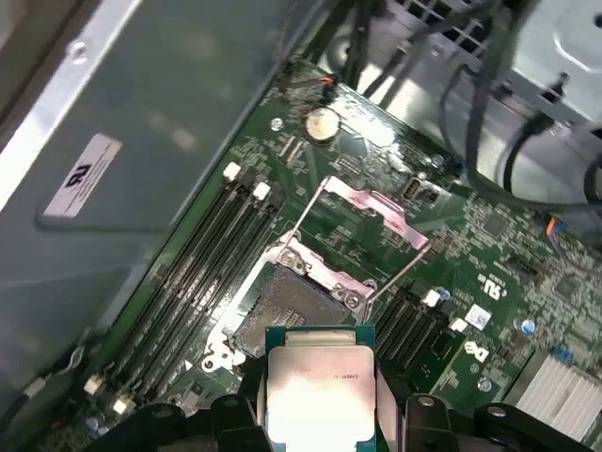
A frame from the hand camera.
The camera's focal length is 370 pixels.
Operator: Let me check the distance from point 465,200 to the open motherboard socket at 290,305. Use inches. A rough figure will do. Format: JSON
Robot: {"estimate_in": 5}
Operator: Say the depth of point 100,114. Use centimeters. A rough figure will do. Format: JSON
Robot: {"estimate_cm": 11}
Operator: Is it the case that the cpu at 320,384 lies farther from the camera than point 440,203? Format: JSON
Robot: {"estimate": false}
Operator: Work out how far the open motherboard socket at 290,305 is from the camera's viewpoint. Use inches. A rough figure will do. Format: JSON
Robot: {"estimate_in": 9}
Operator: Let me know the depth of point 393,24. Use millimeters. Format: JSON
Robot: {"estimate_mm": 248}
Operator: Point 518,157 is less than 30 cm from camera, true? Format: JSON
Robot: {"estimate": true}
